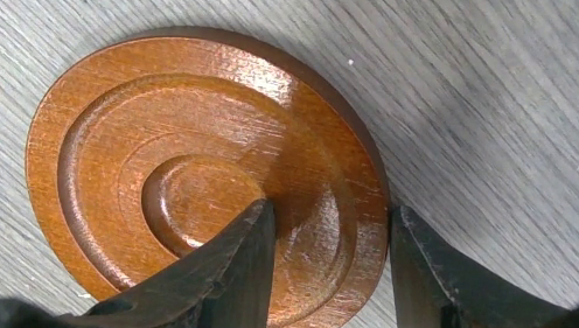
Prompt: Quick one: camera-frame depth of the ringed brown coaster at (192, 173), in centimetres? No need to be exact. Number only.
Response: 15

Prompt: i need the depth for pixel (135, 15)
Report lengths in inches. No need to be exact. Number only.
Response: 5

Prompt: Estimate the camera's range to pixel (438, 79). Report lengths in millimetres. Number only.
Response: 127

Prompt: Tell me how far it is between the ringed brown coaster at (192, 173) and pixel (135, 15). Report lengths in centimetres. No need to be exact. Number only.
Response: 5

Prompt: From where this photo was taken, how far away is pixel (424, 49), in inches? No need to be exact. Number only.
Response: 5

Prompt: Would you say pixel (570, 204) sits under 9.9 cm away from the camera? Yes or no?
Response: No

